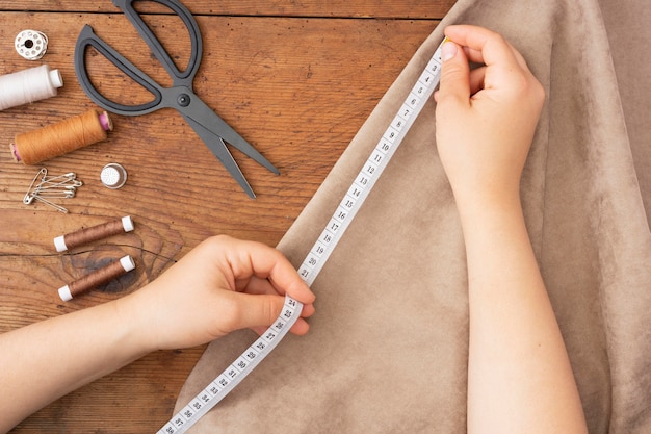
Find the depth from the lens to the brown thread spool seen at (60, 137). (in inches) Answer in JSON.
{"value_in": 25.5}
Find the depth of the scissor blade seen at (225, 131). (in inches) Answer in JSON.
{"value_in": 25.9}
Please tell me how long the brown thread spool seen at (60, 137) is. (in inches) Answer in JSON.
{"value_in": 3.0}
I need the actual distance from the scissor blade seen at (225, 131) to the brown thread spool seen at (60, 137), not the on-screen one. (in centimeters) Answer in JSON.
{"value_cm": 11.8}
